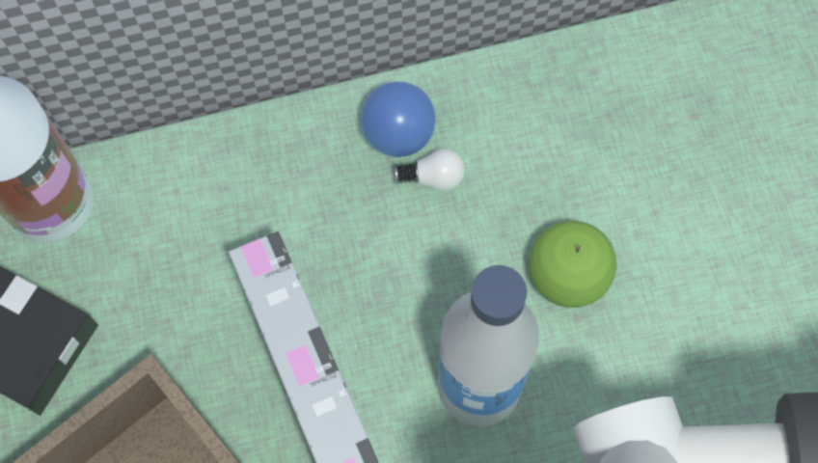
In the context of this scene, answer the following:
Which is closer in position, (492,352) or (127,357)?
(492,352)

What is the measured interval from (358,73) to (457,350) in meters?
0.721

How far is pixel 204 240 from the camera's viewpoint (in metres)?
0.925

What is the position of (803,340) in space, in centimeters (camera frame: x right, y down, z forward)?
(28.5, 7.9, 89.6)

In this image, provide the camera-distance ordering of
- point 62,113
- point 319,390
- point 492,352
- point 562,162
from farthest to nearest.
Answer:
point 62,113 > point 562,162 > point 319,390 > point 492,352

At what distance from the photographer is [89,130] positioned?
1364mm

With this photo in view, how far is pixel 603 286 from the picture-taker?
86.7cm

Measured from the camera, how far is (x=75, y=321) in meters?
0.873

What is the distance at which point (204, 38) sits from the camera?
1247 millimetres

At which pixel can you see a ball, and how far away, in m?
[397,119], 0.898 m

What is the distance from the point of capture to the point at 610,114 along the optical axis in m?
0.957

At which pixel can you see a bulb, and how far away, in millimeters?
[433,170], 912 millimeters

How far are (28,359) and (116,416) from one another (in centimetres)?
8.2

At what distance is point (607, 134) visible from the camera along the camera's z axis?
3.122 ft

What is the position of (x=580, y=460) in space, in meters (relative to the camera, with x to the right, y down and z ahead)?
(0.120, 0.161, 0.868)

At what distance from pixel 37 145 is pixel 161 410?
208 mm

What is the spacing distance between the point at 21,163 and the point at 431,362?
12.39 inches

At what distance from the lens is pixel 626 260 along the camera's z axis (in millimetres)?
917

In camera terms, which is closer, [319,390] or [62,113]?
[319,390]
